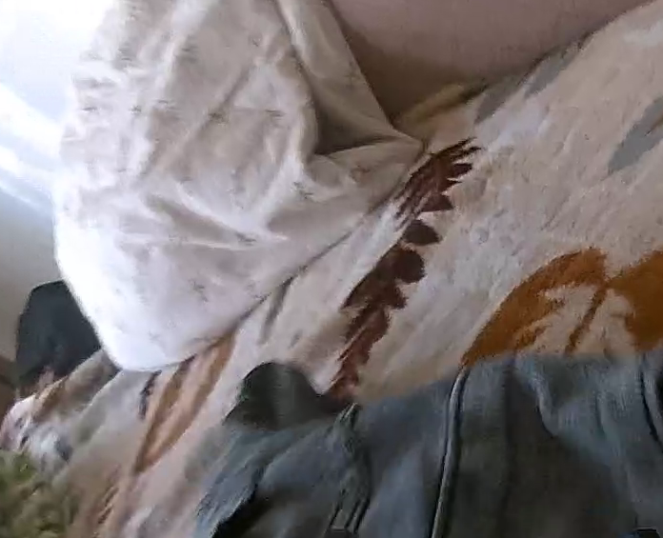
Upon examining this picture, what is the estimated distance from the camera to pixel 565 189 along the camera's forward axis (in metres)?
0.256

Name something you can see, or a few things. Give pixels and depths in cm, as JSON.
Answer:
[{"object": "denim", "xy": [517, 498], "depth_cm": 12.6}]

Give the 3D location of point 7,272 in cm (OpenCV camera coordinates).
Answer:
(-73.7, -3.1, 118.0)

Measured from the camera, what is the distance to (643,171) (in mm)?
222

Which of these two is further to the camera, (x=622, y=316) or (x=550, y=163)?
(x=550, y=163)

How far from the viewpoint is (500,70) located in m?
0.387

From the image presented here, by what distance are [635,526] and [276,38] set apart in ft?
1.291

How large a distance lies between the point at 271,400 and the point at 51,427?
629 millimetres

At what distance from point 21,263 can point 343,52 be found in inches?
40.34

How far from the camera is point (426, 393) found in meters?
0.158

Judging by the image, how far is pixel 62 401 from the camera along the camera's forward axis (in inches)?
28.28

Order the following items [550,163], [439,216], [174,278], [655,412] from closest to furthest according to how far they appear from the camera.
1. [655,412]
2. [550,163]
3. [439,216]
4. [174,278]

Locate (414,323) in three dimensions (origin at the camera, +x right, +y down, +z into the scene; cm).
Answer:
(4.1, 2.6, 28.3)

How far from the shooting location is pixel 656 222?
199mm

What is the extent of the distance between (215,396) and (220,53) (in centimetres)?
25.8

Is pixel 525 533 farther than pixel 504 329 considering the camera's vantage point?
No

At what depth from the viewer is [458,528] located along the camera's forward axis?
128 millimetres

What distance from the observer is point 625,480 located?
4.49 inches
